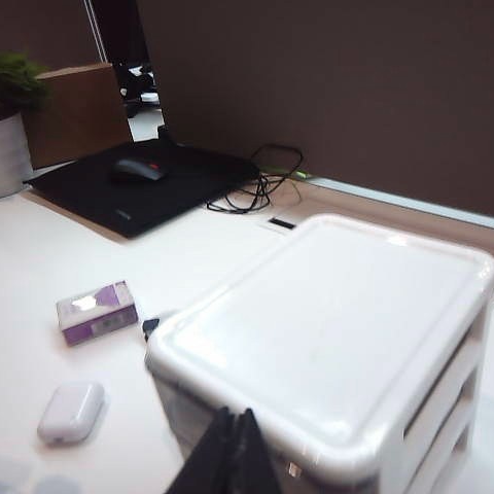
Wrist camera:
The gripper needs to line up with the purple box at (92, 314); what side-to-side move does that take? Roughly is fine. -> Left 192 millimeters
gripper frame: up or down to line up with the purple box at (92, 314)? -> Down
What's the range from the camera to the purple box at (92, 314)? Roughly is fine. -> 483 millimeters
